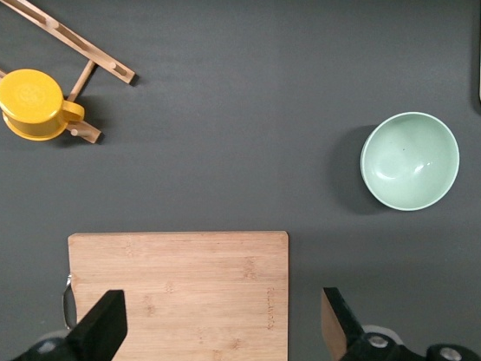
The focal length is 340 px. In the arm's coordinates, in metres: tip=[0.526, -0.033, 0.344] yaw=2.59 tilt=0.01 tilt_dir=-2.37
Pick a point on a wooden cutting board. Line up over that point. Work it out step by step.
Wooden cutting board: pixel (205, 294)
Where the gripper would land: (239, 207)
Gap right in the image: about -0.054 m
Gap up in the image: about -0.132 m
Image right, in the arm's axes = (cos(yaw), sin(yaw)) = (cos(2.59), sin(2.59)) = (-0.852, 0.524)
Image up, in the arm's axes = (-sin(yaw), cos(yaw)) = (-0.524, -0.852)
Move = gap right * image right + gap up * image up = -0.054 * (-0.852, 0.524) + (-0.132) * (-0.524, -0.852) = (0.115, 0.084) m
Goal = tip + move = (0.526, -0.033) + (0.115, 0.084) = (0.641, 0.051) m
Length of the move = sqrt(0.115^2 + 0.084^2) = 0.142 m
Lined up before the move (within 0.02 m)? 0.142 >= 0.02, so no
